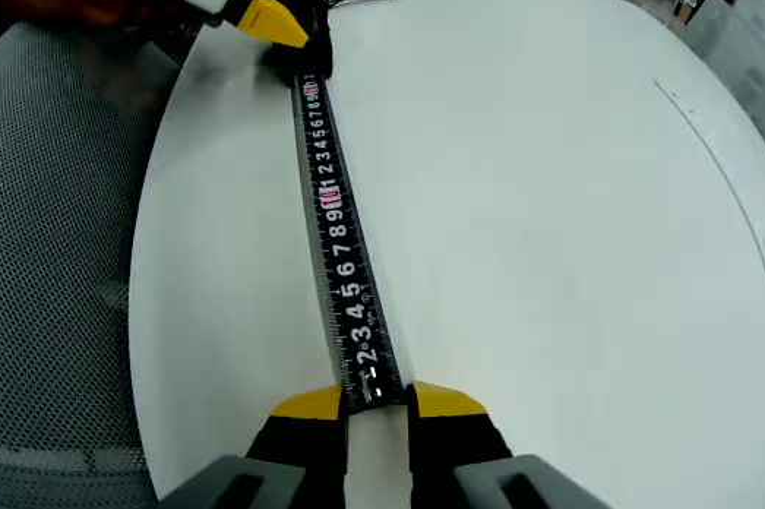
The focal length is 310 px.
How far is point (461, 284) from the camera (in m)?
0.149
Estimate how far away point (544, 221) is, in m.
0.164
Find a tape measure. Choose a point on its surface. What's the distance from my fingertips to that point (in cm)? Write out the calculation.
Where the fingertips would meet: pixel (390, 379), depth: about 12.5 cm
Tape measure: pixel (362, 345), depth: about 12.2 cm
Ahead = object depth - fingertip depth = 12.2 - 12.5 = -0.3 cm
Right of the fingertips: about -1.2 cm
Down from the fingertips: about -1.8 cm
Total distance = sqrt(ahead^2 + right^2 + down^2) = sqrt((-0.3)^2 + (-1.2)^2 + (-1.8)^2) = 2.2 cm
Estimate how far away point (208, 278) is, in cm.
15.2
